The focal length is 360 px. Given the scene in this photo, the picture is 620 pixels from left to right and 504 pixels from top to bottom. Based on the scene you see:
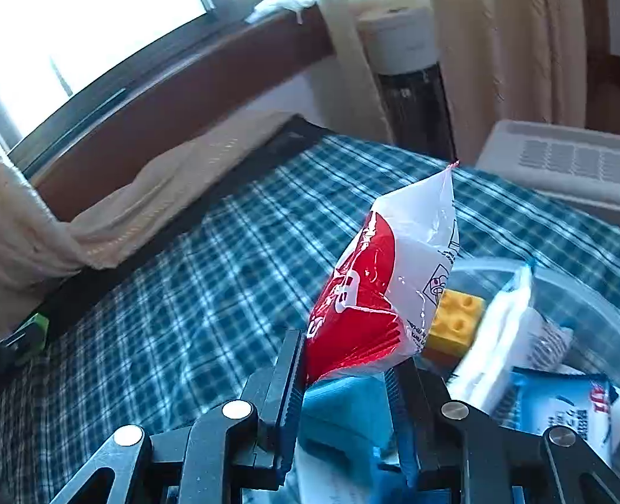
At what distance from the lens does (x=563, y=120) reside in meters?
0.950

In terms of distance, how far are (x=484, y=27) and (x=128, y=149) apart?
2.499 ft

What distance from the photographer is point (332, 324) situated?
91 millimetres

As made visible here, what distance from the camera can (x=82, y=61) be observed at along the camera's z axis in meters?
0.506

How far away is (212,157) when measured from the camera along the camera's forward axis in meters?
0.517

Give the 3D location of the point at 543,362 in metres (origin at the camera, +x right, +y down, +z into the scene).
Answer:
(0.117, 0.058, 0.151)

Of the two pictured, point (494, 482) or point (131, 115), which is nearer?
point (494, 482)

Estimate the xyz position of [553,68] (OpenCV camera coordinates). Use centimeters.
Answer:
(72.6, -56.3, 81.8)

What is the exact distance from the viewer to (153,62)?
528mm

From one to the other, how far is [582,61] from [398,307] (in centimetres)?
128.3

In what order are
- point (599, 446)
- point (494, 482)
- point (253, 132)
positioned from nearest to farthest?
point (494, 482), point (599, 446), point (253, 132)

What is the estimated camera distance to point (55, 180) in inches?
17.14

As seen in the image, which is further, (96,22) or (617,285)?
(96,22)

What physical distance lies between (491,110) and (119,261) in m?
0.872

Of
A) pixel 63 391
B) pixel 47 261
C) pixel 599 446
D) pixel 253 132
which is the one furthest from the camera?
pixel 253 132

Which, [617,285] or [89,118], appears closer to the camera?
[617,285]

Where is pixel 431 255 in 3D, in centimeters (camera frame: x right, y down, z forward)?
(3.2, 0.1, 9.1)

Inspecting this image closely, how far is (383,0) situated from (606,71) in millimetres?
2071

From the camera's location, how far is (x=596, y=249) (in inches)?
8.20

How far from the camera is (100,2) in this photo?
0.467m

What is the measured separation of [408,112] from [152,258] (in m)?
0.472

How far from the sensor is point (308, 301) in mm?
291

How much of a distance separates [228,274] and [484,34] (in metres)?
0.756
